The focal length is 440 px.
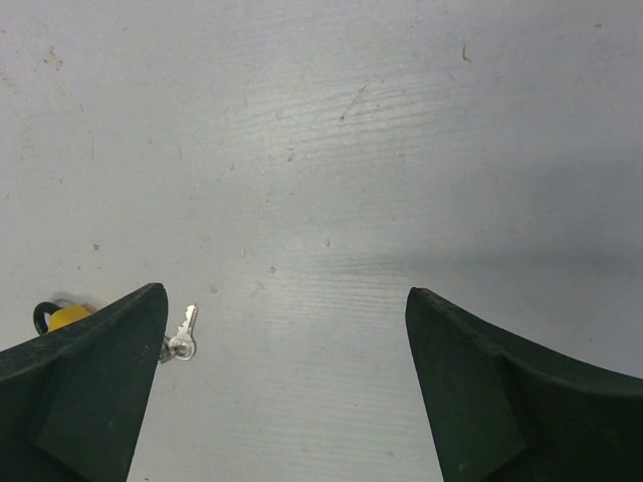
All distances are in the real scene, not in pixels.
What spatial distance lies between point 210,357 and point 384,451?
0.123 metres

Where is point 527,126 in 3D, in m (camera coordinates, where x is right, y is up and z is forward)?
(0.098, 0.055, 0.212)

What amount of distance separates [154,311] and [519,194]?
17.8 centimetres

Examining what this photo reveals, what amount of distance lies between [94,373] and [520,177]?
0.201m

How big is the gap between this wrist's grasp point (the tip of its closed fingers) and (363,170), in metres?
0.109

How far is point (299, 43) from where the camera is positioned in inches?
9.16

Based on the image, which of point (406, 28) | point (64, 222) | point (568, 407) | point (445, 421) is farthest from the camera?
point (64, 222)

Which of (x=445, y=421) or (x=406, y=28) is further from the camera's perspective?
(x=406, y=28)

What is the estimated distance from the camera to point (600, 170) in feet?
0.683

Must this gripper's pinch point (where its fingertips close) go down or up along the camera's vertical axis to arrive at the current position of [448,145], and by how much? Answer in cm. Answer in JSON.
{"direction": "up", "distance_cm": 6.6}

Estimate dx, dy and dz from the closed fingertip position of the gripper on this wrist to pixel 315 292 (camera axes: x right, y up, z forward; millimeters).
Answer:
(9, -12, 107)

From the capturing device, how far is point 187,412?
29.9 cm

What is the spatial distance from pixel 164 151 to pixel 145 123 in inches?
0.86

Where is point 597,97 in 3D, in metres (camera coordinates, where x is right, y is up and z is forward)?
(0.124, 0.065, 0.203)

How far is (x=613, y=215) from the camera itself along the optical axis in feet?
0.689

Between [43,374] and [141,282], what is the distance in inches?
8.96

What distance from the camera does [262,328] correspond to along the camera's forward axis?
270mm

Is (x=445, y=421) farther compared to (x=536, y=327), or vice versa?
(x=536, y=327)

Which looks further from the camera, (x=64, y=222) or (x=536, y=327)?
(x=64, y=222)

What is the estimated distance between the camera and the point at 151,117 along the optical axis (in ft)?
0.866

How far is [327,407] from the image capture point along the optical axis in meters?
0.268

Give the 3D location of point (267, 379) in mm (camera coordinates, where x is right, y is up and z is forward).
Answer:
(-34, -88, 276)

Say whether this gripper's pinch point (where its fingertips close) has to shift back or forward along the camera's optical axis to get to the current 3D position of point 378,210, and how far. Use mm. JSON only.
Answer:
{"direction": "forward", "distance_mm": 89}

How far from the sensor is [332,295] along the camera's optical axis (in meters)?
0.254

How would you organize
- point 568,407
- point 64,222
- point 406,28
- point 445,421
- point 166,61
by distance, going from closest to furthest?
point 568,407 < point 445,421 < point 406,28 < point 166,61 < point 64,222

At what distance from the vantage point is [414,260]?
23.8 cm

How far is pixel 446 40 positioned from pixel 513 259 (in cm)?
11.3
